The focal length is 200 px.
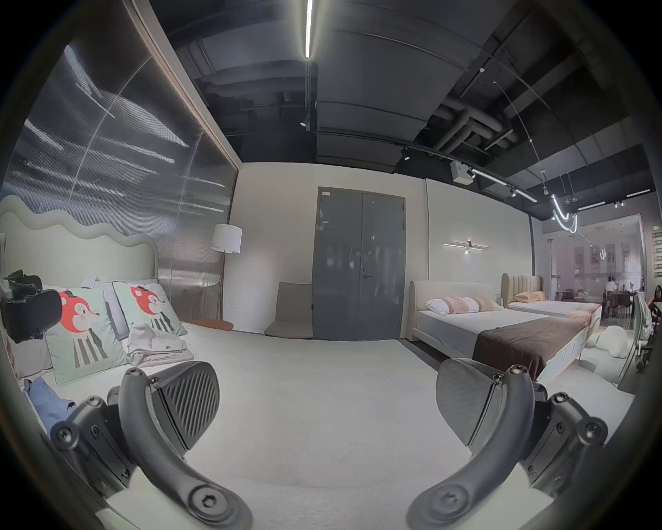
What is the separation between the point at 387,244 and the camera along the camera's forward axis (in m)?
2.984

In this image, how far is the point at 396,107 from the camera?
1.613m

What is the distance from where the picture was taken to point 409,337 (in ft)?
9.084

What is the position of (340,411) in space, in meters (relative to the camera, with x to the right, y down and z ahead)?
(0.032, 0.473, 0.527)

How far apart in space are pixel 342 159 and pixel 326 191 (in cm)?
60.0

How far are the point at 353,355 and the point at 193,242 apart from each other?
6.802 ft

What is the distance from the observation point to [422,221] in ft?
10.006

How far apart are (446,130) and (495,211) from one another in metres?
2.116

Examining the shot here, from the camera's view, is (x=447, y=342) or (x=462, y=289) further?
(x=462, y=289)

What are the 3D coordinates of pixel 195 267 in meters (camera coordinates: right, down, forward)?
(-1.609, 0.017, 1.980)

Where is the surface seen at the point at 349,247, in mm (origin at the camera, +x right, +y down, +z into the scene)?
(284, -280, 2936)

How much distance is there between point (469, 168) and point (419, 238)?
57.54 inches

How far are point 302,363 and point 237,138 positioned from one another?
385.5 centimetres

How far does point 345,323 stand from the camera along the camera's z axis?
2.876m

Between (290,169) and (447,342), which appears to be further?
(290,169)

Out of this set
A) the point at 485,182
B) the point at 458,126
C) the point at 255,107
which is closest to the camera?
the point at 458,126

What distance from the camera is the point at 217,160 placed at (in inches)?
84.39

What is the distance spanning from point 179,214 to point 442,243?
149.00 inches

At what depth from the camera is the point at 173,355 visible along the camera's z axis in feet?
2.162

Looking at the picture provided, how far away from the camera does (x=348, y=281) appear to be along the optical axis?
291.1 cm

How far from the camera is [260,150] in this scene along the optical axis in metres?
2.909

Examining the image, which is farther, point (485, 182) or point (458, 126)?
point (485, 182)

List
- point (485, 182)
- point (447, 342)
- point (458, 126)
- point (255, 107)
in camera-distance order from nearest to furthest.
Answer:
point (447, 342), point (458, 126), point (255, 107), point (485, 182)
